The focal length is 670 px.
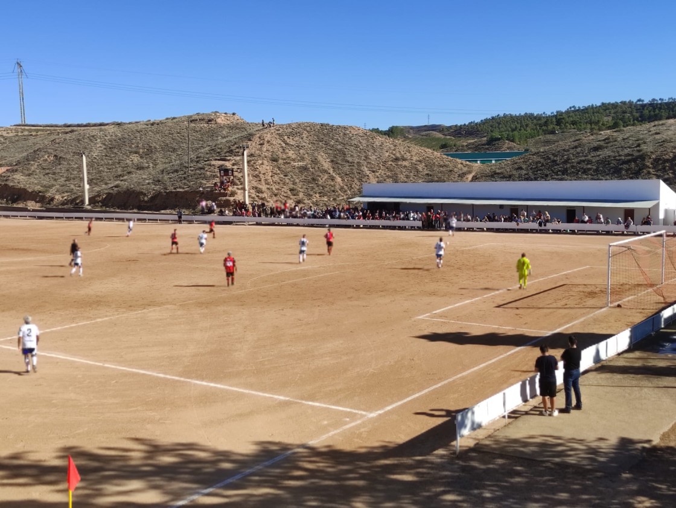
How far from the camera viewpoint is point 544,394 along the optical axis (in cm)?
1190

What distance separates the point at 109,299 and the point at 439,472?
1877cm

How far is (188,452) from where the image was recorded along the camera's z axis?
35.4 feet

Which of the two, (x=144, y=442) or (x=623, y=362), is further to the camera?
(x=623, y=362)

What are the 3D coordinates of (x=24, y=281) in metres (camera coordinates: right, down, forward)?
(-13.98, 1.21, 30.05)

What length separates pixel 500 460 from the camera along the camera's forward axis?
1008cm

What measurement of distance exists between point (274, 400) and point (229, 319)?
8.41 metres

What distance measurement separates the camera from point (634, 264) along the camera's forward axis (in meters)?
33.4

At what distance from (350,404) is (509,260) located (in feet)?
78.5

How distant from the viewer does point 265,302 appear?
2439 cm

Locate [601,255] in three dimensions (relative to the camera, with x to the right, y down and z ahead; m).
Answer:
(14.40, 0.07, 36.84)

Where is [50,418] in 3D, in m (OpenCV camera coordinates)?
(-5.33, 3.04, 12.50)

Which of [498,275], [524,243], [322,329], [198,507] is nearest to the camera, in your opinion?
[198,507]

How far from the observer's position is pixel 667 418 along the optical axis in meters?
11.8

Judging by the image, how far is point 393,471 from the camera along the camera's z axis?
9953mm

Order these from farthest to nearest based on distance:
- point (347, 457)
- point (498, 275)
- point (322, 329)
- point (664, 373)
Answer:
point (498, 275) → point (322, 329) → point (664, 373) → point (347, 457)

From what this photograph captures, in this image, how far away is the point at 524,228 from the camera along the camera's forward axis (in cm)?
5294

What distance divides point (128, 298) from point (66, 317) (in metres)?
3.56

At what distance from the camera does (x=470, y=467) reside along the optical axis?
32.4 ft

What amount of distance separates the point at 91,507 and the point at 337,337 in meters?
10.5

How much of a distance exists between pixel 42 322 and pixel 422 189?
1887 inches

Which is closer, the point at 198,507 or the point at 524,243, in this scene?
the point at 198,507

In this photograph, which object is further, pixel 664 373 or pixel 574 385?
pixel 664 373
